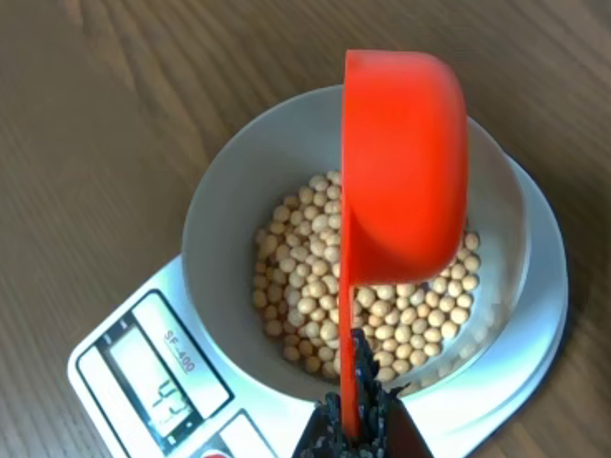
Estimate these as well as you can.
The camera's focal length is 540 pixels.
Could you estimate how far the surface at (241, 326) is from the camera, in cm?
The camera's distance to the surface at (241, 326) comes out to 20.3 cm.

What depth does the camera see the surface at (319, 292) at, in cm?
Measured from the camera, the surface at (319, 292) is 20.8 cm away.

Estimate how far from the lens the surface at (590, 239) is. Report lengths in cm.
The camera is separated from the surface at (590, 239) by 24.6 cm.

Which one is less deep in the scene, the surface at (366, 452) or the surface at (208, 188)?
Comparing the surface at (366, 452) with the surface at (208, 188), the nearer to the camera is the surface at (366, 452).

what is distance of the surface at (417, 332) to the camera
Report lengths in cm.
The surface at (417, 332) has a depth from the camera of 20.3 cm.

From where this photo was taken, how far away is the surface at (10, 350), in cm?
By my estimate, the surface at (10, 350) is 29.0 cm from the camera.

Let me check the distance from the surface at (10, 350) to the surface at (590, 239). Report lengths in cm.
The direct distance between the surface at (10, 350) and the surface at (590, 239) works out to 29.9 cm.

